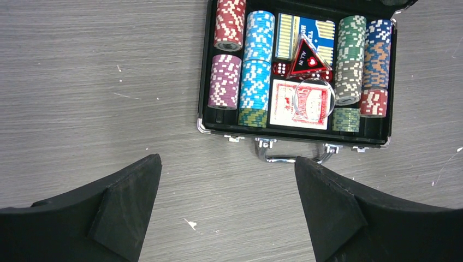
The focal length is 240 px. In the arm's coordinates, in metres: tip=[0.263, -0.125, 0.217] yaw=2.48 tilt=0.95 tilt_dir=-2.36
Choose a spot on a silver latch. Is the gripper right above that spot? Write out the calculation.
Silver latch: pixel (233, 139)
Where the gripper would land: (204, 152)
Offset right in the picture ≈ 0.037 m
Offset up in the picture ≈ 0.019 m
Picture right, in the arm's axes = (cos(yaw), sin(yaw)) = (cos(2.48), sin(2.48)) = (-0.789, 0.614)
Picture up, in the arm's axes = (-sin(yaw), cos(yaw)) = (-0.614, -0.789)
Move = offset right × picture right + offset up × picture up = 0.037 × (-0.789, 0.614) + 0.019 × (-0.614, -0.789) = (-0.041, 0.008) m
Goal = tip + move = (0.263, -0.125) + (-0.041, 0.008) = (0.222, -0.117) m
Distance to move = √((-0.041)² + 0.008²) = 0.042 m
Lined up (within 0.02 m)? 0.042 ≥ 0.02, so no
